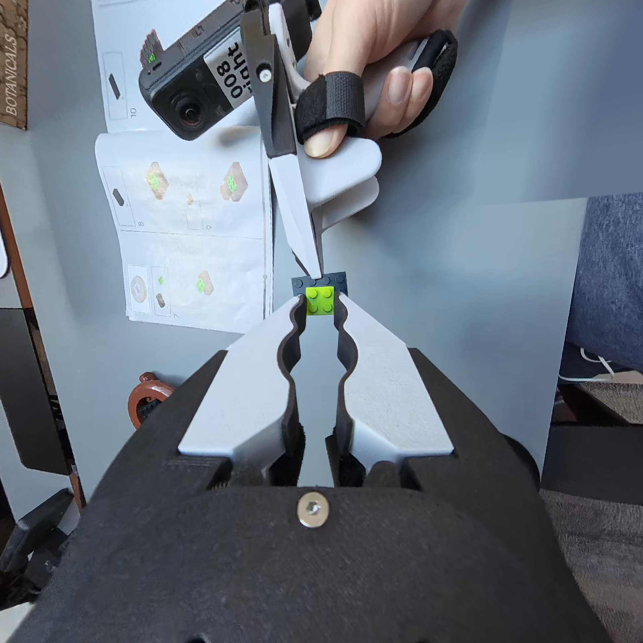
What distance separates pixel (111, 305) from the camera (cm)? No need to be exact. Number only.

32

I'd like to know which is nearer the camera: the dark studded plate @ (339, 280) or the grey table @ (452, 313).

dark studded plate

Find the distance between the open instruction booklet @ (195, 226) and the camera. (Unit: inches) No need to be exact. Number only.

11

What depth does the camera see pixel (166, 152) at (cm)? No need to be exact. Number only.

25

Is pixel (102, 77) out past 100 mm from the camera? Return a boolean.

true

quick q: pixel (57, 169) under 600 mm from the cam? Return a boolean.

true

